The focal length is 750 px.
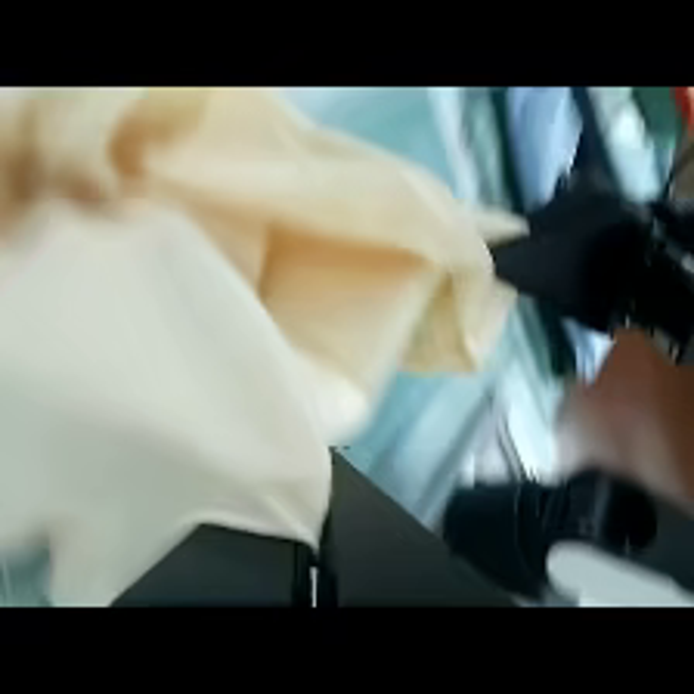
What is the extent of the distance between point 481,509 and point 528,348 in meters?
0.28

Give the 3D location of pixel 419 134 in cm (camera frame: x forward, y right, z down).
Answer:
(74.4, 9.6, -22.4)

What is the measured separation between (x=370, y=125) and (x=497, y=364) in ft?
1.00

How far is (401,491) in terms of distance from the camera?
2.108ft

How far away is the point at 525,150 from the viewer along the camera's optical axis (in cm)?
88.9

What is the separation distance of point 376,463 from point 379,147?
0.936ft

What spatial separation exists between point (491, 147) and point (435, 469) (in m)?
0.40

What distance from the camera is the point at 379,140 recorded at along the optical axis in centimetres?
68.3

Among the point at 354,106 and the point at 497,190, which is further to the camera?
the point at 497,190

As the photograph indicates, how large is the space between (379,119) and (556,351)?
0.43 meters

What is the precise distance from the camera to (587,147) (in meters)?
1.04

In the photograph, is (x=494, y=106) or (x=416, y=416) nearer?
(x=416, y=416)

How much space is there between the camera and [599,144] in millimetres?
1049

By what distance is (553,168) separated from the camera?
0.91 m

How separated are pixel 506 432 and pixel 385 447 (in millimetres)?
232

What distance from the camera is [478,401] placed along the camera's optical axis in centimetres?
77.3

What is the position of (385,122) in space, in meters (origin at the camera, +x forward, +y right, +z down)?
(0.692, 0.058, -0.220)

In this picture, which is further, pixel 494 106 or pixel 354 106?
pixel 494 106

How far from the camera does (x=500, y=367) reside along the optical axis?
0.83m

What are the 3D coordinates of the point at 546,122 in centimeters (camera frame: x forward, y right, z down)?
(88.0, 26.5, -28.0)

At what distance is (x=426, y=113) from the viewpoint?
757 millimetres
